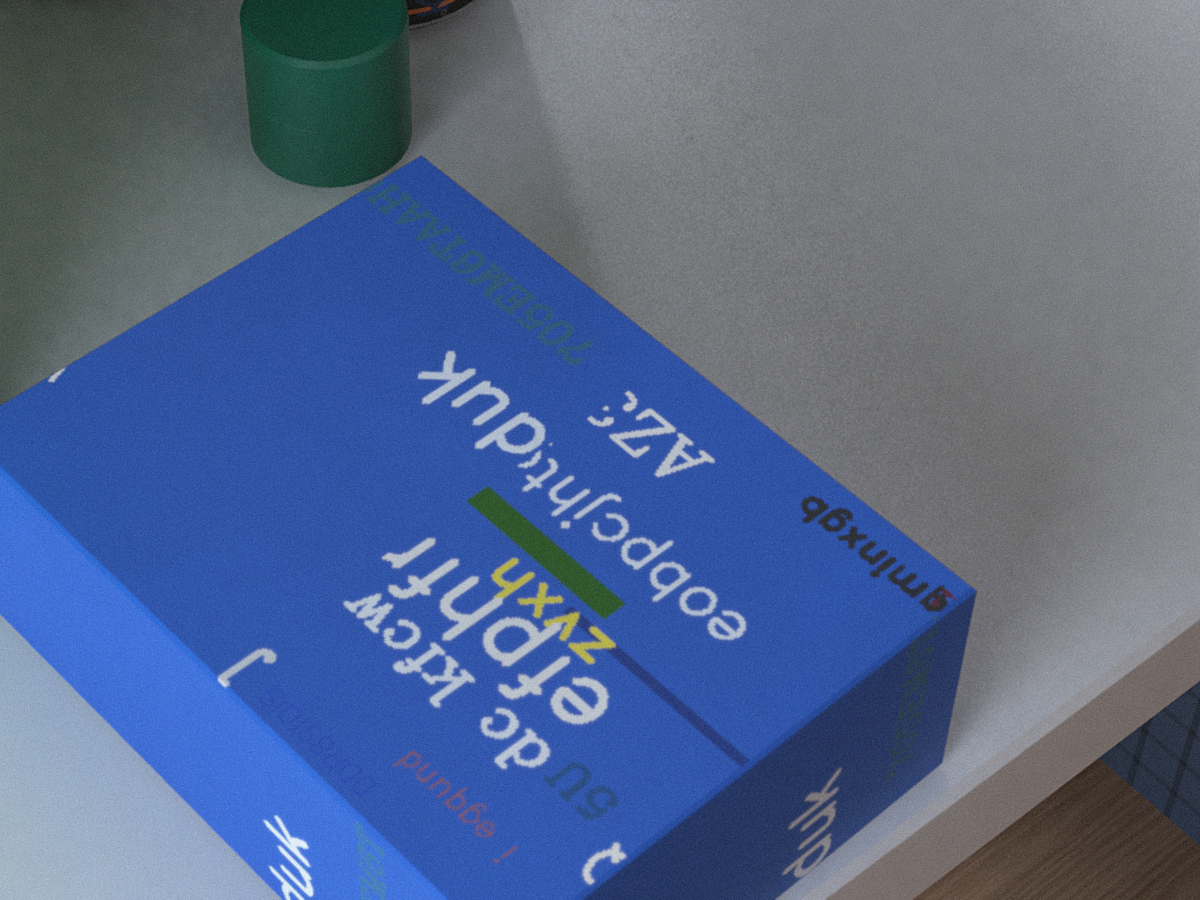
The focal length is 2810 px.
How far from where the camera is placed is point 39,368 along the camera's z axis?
0.578 meters

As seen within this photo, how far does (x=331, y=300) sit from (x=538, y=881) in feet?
0.432

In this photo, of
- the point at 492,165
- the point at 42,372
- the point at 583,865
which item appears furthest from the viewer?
the point at 492,165

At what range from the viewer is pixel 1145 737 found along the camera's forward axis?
4.184 ft

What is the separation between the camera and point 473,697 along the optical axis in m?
0.461

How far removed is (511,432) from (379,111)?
5.09 inches

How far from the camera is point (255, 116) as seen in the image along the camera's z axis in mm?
610

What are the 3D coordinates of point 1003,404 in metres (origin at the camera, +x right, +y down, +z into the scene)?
(0.083, -0.009, 0.578)

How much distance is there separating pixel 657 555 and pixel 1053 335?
0.146m

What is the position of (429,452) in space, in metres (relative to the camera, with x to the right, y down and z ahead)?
(-0.030, 0.000, 0.496)

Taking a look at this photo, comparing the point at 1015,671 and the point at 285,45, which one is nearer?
the point at 1015,671

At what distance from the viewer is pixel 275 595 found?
1.554ft

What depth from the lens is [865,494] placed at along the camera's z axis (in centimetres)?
56.1

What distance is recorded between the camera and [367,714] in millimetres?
458

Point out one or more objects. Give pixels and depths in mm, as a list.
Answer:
- cylinder (327, 87): 592 mm

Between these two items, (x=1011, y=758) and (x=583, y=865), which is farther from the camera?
(x=1011, y=758)

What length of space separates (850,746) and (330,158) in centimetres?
19.9

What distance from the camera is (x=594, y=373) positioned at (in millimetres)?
509
